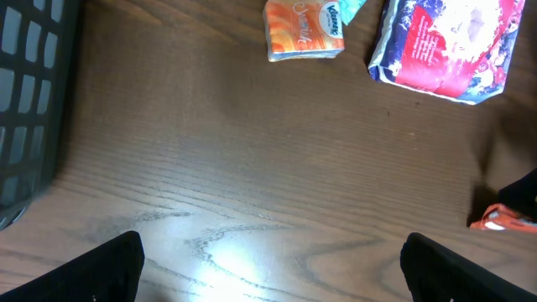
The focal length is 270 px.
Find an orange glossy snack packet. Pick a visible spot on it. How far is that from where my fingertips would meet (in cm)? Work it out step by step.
Where the fingertips would meet: pixel (267, 247), depth ~ 9.5 cm
Orange glossy snack packet: pixel (303, 22), depth ~ 25.6 cm
Forward = object depth - fingertip depth = 25.6 - 9.5 = 16.1 cm
Right of the fingertips ~ 3.2 cm
Down from the fingertips ~ -15.5 cm
Total distance = sqrt(forward**2 + right**2 + down**2) = sqrt(16.1**2 + 3.2**2 + (-15.5)**2) = 22.6 cm
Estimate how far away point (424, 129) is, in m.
0.315
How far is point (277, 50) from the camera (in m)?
0.253
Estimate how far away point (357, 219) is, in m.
0.315
